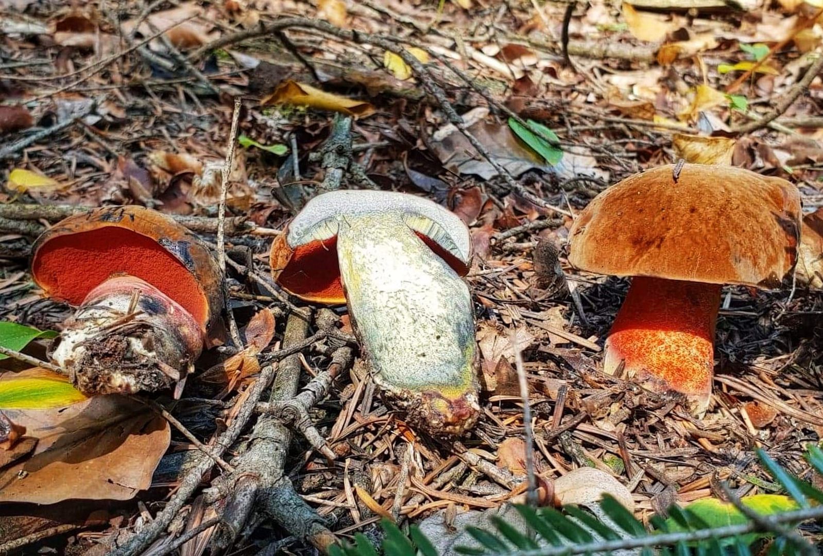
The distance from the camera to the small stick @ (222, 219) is 0.358 m.
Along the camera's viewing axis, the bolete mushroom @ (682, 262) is 0.292 m out.
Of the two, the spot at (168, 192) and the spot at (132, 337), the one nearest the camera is the spot at (132, 337).
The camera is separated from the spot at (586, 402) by 0.321 m.
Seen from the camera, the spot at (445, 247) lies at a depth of 0.346 m.
